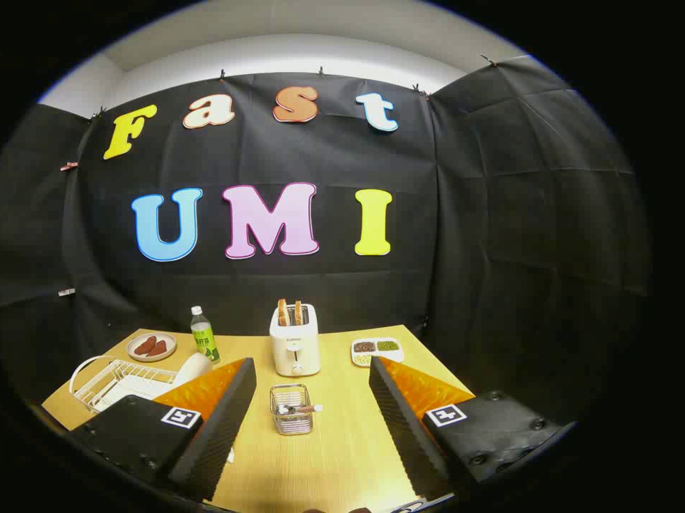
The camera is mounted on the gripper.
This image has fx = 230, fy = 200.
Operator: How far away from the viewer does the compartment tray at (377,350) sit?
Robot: 25.3 in
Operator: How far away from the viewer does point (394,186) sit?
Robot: 36.7 in
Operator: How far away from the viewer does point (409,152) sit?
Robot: 37.3 in
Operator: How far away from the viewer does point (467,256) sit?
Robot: 35.7 in
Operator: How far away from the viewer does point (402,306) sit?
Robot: 38.6 in
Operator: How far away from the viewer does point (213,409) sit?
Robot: 2.7 in
